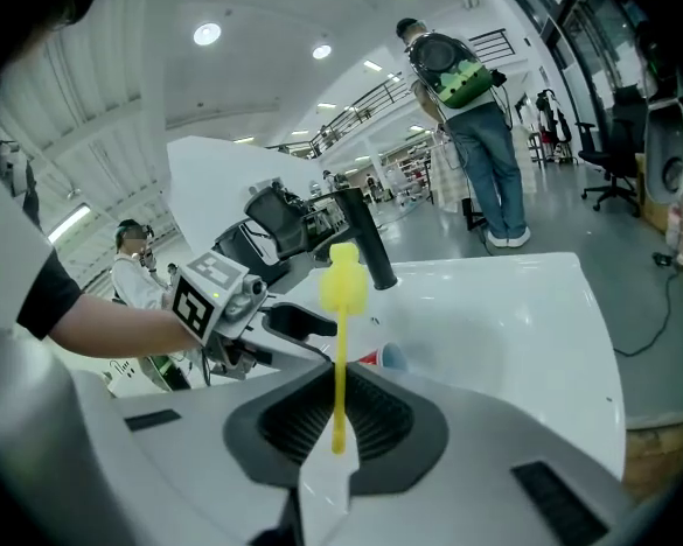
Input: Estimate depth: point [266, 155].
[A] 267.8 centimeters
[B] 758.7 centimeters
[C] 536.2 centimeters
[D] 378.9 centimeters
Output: [D]
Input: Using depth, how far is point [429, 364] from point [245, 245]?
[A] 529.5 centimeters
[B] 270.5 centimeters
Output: [B]
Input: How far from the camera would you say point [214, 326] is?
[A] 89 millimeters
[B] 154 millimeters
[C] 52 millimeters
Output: [B]
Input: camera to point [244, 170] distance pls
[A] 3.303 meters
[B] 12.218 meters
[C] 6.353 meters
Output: [A]
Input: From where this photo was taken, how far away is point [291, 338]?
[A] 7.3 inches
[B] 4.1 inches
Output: [A]
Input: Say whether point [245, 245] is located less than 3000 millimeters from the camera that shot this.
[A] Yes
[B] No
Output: [A]
